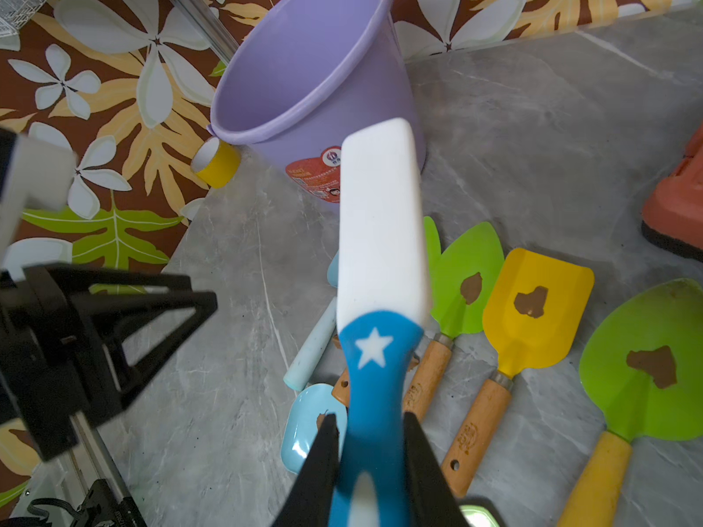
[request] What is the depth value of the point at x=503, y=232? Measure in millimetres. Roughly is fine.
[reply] The point at x=503, y=232 is at a depth of 291mm.
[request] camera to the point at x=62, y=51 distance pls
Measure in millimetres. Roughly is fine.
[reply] The camera sees the point at x=62, y=51 at a depth of 488mm.
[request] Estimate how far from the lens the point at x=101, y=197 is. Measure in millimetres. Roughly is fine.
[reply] The depth of the point at x=101, y=197 is 560mm.
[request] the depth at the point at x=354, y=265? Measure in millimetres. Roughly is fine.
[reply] In this image, the depth of the point at x=354, y=265 is roughly 104mm.
